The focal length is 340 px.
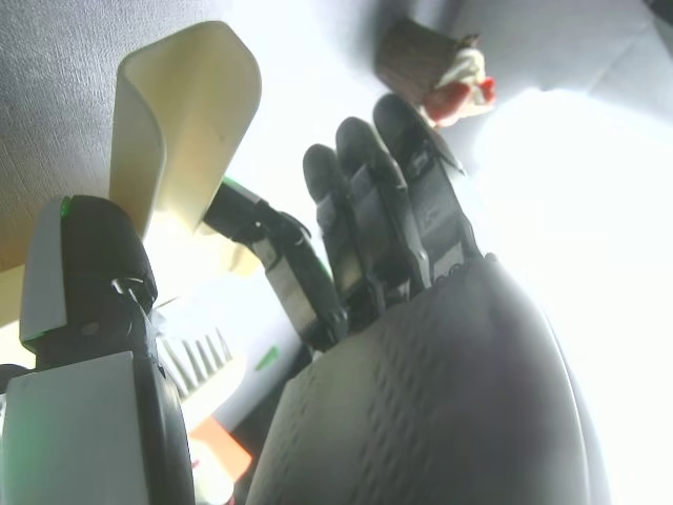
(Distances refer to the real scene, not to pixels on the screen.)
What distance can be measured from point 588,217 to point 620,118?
9.5 centimetres

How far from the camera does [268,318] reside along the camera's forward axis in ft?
1.46

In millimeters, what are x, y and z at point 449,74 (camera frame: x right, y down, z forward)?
(57, -123, 219)

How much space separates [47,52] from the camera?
0.10m

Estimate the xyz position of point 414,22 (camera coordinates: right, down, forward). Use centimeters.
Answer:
(3.8, -16.9, 23.6)

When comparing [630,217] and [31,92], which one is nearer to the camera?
[31,92]

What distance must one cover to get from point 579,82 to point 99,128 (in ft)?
1.01

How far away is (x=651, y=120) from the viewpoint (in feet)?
0.81

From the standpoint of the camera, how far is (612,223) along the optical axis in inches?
12.37

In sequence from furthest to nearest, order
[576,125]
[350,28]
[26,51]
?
[576,125], [350,28], [26,51]

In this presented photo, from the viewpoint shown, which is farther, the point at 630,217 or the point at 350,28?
the point at 630,217

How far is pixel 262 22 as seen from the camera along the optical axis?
0.504ft

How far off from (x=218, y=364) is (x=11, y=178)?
219 millimetres

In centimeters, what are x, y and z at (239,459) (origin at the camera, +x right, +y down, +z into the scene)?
(-14.2, 22.5, 40.7)

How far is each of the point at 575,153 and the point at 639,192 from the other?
0.196 feet

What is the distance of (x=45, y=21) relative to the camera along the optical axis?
93mm

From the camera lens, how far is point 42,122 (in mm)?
110

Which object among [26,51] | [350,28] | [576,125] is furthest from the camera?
[576,125]

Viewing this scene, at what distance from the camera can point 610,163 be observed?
282mm

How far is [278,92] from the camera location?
193 mm

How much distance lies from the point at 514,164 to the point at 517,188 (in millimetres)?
27

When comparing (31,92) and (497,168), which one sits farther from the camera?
(497,168)

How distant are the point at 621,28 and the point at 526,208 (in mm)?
165
